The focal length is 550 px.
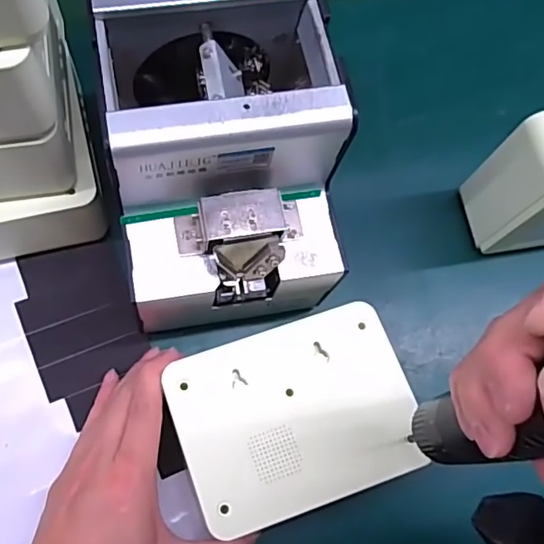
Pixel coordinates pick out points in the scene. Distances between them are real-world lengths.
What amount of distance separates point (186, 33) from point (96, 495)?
0.26 meters

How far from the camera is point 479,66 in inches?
20.00

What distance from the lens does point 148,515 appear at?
0.28 metres

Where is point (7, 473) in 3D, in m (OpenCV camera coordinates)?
(-0.169, 0.128, 0.326)

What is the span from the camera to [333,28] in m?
0.48

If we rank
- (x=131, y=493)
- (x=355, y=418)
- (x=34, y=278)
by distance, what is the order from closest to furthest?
1. (x=131, y=493)
2. (x=355, y=418)
3. (x=34, y=278)

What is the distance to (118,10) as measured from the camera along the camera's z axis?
28.6 centimetres

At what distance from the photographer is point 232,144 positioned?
27.4cm

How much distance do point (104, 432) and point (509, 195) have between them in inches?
11.78

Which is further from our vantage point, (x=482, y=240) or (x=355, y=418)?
(x=482, y=240)

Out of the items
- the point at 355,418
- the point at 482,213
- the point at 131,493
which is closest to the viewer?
the point at 131,493

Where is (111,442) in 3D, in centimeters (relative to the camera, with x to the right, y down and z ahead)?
(-9.2, 9.6, 29.7)

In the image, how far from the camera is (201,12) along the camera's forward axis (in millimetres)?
304

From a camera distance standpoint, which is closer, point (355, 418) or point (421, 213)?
point (355, 418)

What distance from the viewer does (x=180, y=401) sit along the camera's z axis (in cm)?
31.3

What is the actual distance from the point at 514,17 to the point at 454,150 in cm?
15.8

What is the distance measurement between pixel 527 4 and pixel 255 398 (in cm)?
44.8

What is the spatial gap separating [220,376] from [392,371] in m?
0.10

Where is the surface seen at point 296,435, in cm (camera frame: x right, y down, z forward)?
(1.1, 9.5, 31.8)

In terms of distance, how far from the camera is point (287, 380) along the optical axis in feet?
1.08

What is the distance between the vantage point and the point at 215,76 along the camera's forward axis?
0.29m

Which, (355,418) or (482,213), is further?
(482,213)
